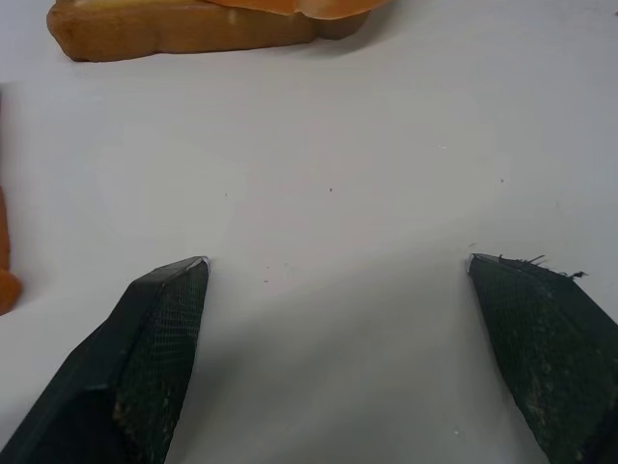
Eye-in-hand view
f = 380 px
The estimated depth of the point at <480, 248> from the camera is 10.7 cm.
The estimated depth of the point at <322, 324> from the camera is 9.4 cm.
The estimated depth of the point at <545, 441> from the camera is 7.1 cm.
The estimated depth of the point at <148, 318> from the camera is 6.7 cm.
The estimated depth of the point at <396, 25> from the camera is 17.6 cm.
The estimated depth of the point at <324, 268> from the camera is 10.3 cm.
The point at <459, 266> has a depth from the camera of 10.4 cm.
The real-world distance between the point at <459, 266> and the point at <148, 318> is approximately 7.8 cm.
